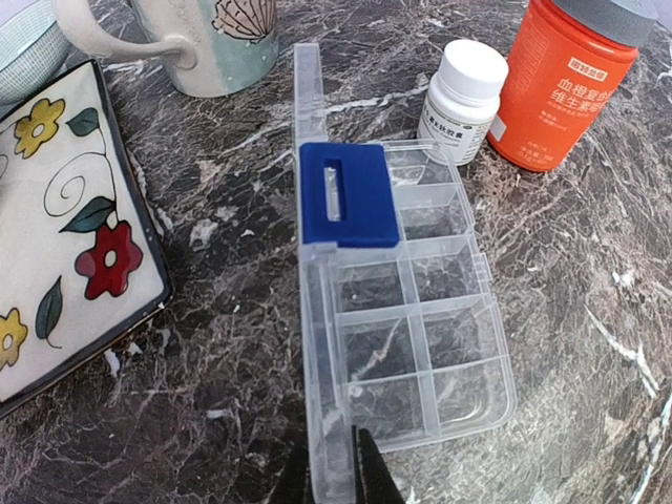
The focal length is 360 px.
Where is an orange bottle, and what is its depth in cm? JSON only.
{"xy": [574, 49], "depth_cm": 10.1}
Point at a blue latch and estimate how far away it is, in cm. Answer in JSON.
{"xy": [364, 221], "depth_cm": 7.2}
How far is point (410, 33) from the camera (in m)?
0.218
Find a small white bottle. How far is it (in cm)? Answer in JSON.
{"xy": [460, 107], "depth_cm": 13.8}
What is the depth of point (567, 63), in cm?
10.8
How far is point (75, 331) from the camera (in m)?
0.131
